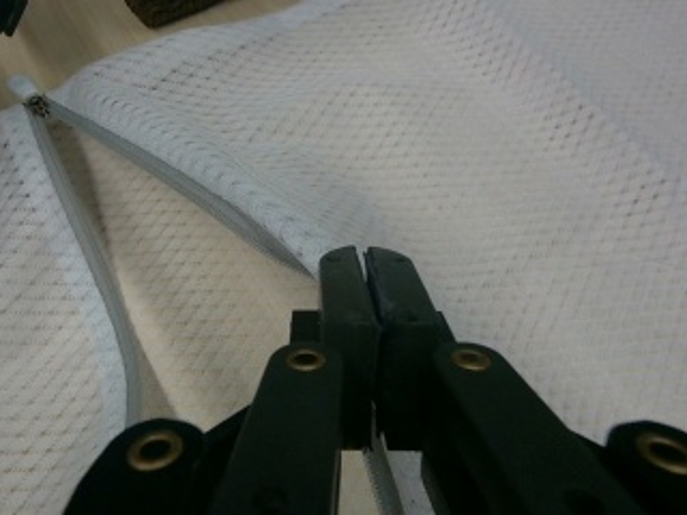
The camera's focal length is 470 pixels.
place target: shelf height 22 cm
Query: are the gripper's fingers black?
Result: yes, the gripper's fingers are black.
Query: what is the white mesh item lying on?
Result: it's lying on a light wooden-looking surface.
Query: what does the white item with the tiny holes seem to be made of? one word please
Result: mesh
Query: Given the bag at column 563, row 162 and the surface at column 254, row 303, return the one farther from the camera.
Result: The bag at column 563, row 162
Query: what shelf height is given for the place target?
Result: 22 cm
